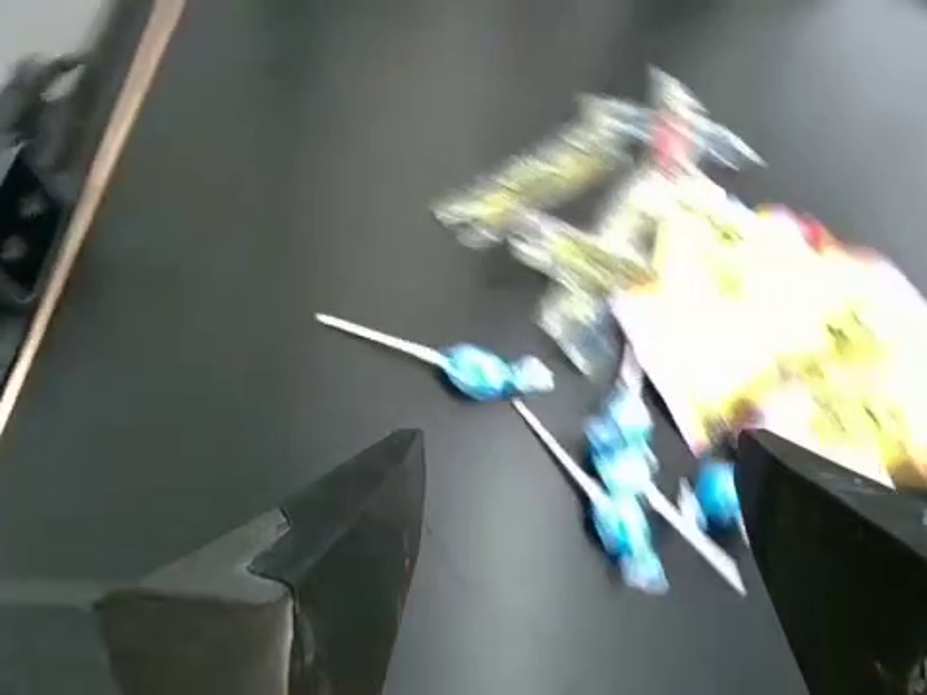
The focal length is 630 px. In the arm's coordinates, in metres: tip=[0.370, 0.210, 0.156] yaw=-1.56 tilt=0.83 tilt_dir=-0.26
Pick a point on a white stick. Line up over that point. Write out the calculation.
White stick: at (383, 338)
Spot straight below the gripper: (434, 556)
Gap right in the image ≈ -0.027 m
Gap up in the image ≈ 0.086 m
Image right, in the arm's axes = (cos(yaw), sin(yaw)) = (cos(-1.56), sin(-1.56)) = (0.011, -1.000)
Image up, in the arm's axes = (-sin(yaw), cos(yaw)) = (1.000, 0.011)
Move = gap right × image right + gap up × image up = -0.027 × (0.011, -1.000) + 0.086 × (1.000, 0.011) = (0.086, 0.028) m
Goal = tip + move = (0.370, 0.210) + (0.086, 0.028) = (0.456, 0.238) m
Length of the move = √(0.086² + 0.028²) = 0.090 m
Lined up before the move (within 0.02 m)? 0.090 ≥ 0.02, so no
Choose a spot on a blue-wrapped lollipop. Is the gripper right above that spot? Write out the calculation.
Blue-wrapped lollipop: at (491, 379)
Spot straight below the gripper: (434, 556)
Gap right in the image ≈ 0.018 m
Gap up in the image ≈ 0.070 m
Image right, in the arm's axes = (cos(yaw), sin(yaw)) = (cos(-1.56), sin(-1.56)) = (0.011, -1.000)
Image up, in the arm's axes = (-sin(yaw), cos(yaw)) = (1.000, 0.011)
Move = gap right × image right + gap up × image up = 0.018 × (0.011, -1.000) + 0.070 × (1.000, 0.011) = (0.070, -0.017) m
Goal = tip + move = (0.370, 0.210) + (0.070, -0.017) = (0.440, 0.193) m
Length of the move = √(0.070² + (-0.017)²) = 0.072 m
Lined up (within 0.02 m)? 0.072 ≥ 0.02, so no
